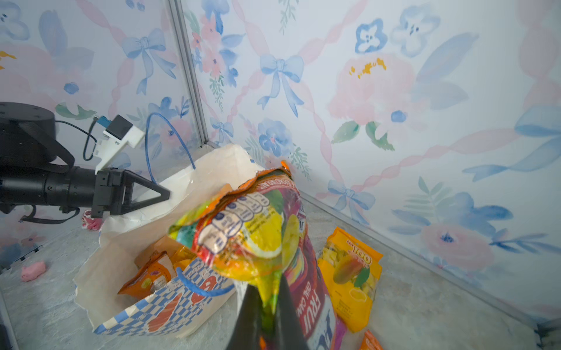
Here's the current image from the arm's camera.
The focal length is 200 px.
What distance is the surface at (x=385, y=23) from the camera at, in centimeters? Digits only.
37.9
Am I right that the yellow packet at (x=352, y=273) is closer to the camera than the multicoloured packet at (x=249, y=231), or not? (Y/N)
N
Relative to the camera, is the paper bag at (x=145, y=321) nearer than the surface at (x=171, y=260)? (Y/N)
Y
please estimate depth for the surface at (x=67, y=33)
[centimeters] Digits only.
48.2
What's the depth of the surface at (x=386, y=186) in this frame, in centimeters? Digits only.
53.9
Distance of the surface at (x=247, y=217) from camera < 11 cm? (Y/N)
Y
